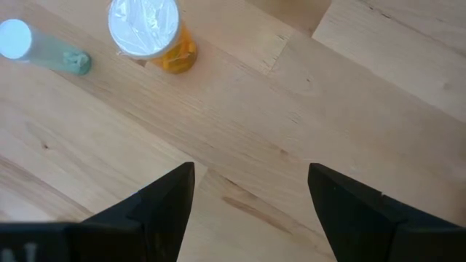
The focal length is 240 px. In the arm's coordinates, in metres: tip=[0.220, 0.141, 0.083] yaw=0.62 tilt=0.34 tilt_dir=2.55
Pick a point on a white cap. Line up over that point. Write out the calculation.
White cap: pixel (144, 21)
Spot straight below the gripper: (257, 147)
Offset right in the picture ≈ -0.067 m
Offset up in the picture ≈ 0.083 m
Picture right, in the arm's axes = (cos(yaw), sin(yaw)) = (cos(0.62), sin(0.62)) = (0.814, 0.581)
Picture up, in the arm's axes = (-sin(yaw), cos(yaw)) = (-0.581, 0.814)
Move = offset right × picture right + offset up × picture up = -0.067 × (0.814, 0.581) + 0.083 × (-0.581, 0.814) = (-0.103, 0.029) m
Goal = tip + move = (0.220, 0.141) + (-0.103, 0.029) = (0.117, 0.170) m
Distance to move = √((-0.103)² + 0.029²) = 0.107 m
Already lined up (within 0.02 m)? 0.107 ≥ 0.02, so no
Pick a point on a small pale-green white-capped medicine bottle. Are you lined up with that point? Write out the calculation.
Small pale-green white-capped medicine bottle: pixel (28, 46)
Spot straight below the gripper: (257, 147)
Offset right in the picture ≈ -0.151 m
Offset up in the picture ≈ 0.072 m
Picture right, in the arm's axes = (cos(yaw), sin(yaw)) = (cos(0.62), sin(0.62)) = (0.814, 0.581)
Picture up, in the arm's axes = (-sin(yaw), cos(yaw)) = (-0.581, 0.814)
Move = offset right × picture right + offset up × picture up = -0.151 × (0.814, 0.581) + 0.072 × (-0.581, 0.814) = (-0.165, -0.029) m
Goal = tip + move = (0.220, 0.141) + (-0.165, -0.029) = (0.055, 0.112) m
Distance to move = √((-0.165)² + (-0.029)²) = 0.168 m
Lined up (within 0.02 m)? 0.168 ≥ 0.02, so no
